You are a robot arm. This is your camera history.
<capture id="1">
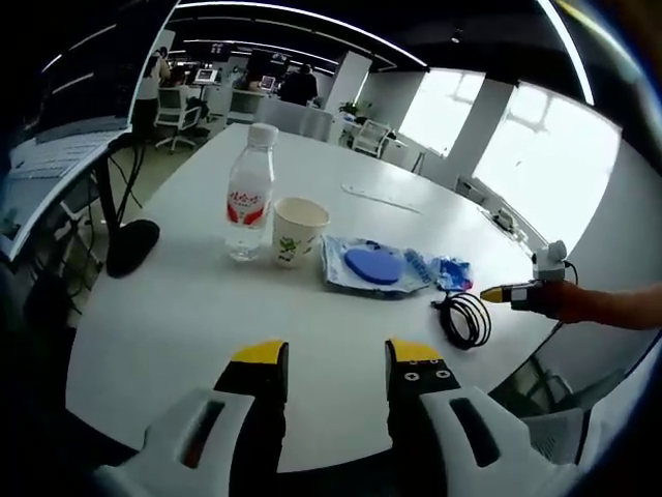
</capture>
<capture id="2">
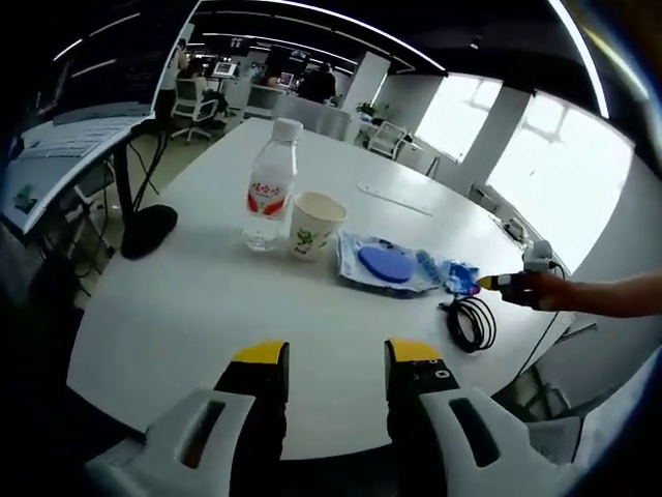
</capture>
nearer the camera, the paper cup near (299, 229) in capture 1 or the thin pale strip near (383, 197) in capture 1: the paper cup
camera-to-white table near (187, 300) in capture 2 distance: 19.4 cm
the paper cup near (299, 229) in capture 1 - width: 6.0 cm
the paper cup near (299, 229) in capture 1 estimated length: 9.2 cm
